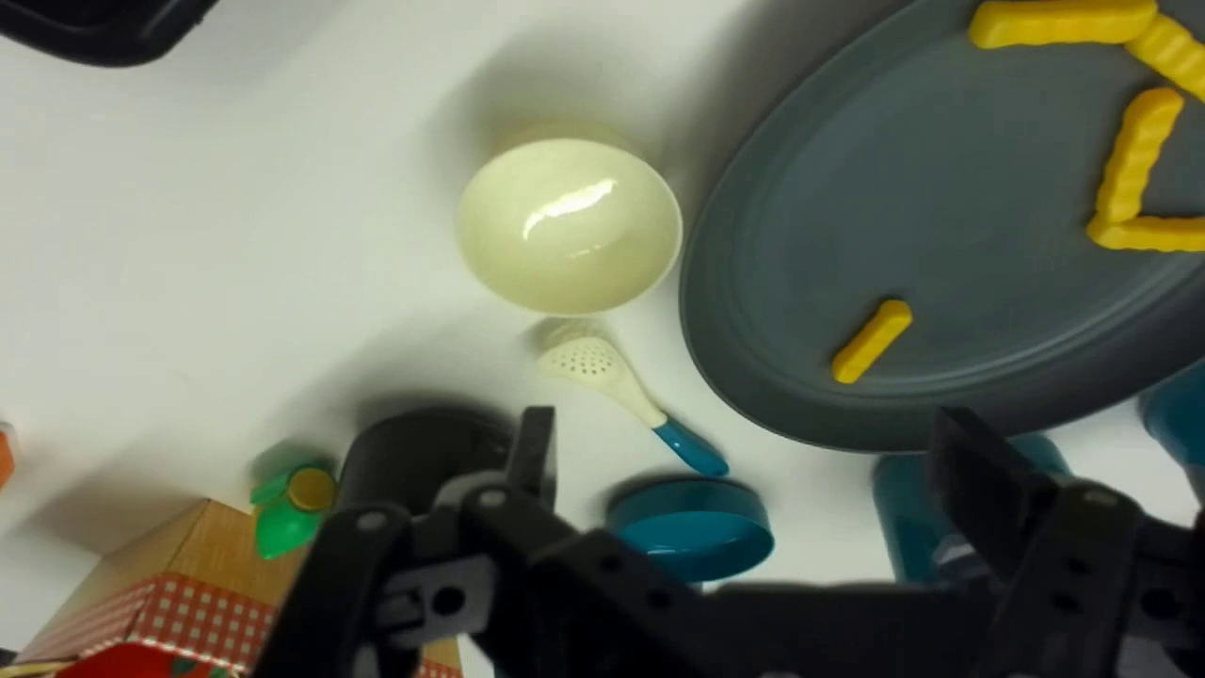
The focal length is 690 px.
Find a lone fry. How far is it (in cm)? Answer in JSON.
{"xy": [873, 340], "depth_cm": 33.2}
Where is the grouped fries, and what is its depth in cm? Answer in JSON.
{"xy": [1134, 155], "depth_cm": 26.2}
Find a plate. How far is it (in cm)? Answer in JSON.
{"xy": [941, 235], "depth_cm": 29.9}
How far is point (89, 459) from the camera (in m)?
0.425
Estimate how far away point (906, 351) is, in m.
0.348
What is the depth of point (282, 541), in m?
0.415
